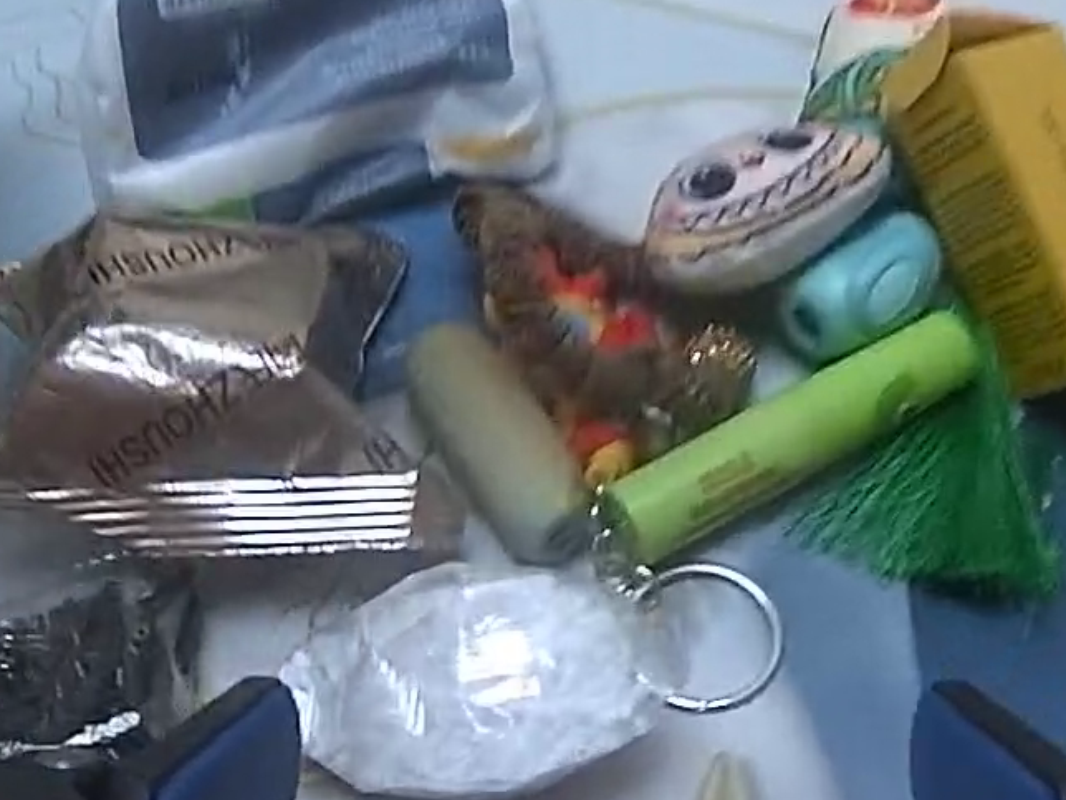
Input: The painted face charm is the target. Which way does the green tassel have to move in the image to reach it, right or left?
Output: Left
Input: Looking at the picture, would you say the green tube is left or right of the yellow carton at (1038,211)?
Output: Left
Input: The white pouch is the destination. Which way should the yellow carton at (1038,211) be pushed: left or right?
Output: Left
